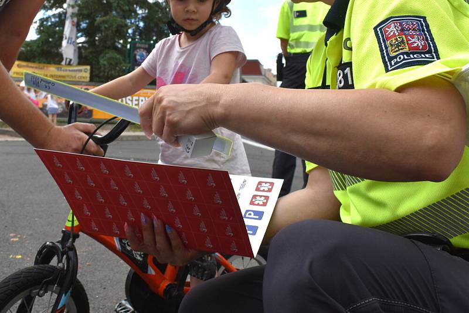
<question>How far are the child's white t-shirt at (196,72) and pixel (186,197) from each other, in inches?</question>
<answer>About 30.5in</answer>
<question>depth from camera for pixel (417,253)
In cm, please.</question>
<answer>About 93.9cm</answer>
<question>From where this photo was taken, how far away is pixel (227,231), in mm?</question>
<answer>About 1073mm</answer>
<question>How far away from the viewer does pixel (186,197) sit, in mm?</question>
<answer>About 1046mm</answer>
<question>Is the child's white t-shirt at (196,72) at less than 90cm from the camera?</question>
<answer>Nope</answer>
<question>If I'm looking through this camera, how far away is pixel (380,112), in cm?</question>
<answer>About 90.1cm</answer>
